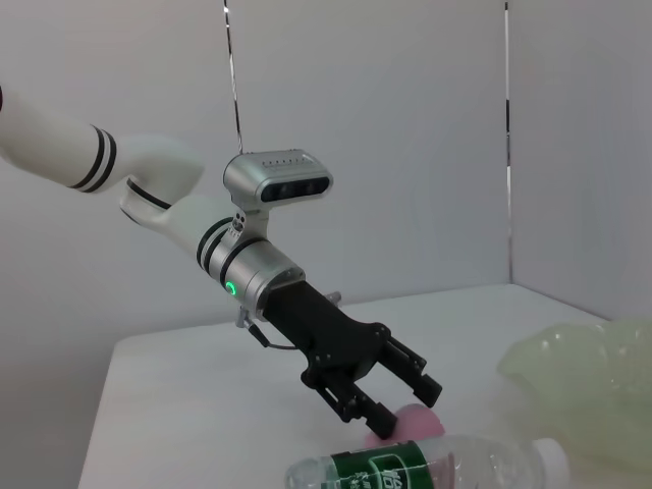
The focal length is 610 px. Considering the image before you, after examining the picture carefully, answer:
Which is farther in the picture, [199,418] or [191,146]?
[191,146]

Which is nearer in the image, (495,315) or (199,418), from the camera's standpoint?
(199,418)

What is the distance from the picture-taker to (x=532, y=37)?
84.9 centimetres

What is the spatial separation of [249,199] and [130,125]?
1.335 ft

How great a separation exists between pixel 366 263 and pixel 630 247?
0.362m

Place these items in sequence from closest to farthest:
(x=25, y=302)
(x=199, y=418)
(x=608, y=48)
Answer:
1. (x=199, y=418)
2. (x=608, y=48)
3. (x=25, y=302)

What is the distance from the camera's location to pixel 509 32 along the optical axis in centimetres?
89.6

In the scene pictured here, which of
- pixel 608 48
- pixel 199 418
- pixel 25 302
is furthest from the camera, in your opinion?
pixel 25 302

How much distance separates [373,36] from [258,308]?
0.519 m

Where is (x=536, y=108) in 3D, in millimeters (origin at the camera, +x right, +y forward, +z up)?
(281, 860, 190)

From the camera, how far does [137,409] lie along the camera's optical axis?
0.606 metres

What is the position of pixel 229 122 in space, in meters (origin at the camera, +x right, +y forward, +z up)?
(-0.141, 0.844, 0.168)

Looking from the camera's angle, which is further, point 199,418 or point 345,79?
point 345,79

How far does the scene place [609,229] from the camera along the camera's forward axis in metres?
0.748

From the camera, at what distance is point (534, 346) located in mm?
555

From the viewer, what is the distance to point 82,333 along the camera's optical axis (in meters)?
0.848

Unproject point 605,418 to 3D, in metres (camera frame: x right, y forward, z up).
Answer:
(0.218, 0.499, -0.138)

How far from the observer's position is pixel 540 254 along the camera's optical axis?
0.894m

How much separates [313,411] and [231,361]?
174 mm

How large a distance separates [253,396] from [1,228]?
1.413 ft

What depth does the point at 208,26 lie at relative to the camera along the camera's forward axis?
0.815 meters

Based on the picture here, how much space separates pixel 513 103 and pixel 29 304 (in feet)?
2.402

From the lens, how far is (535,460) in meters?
0.386
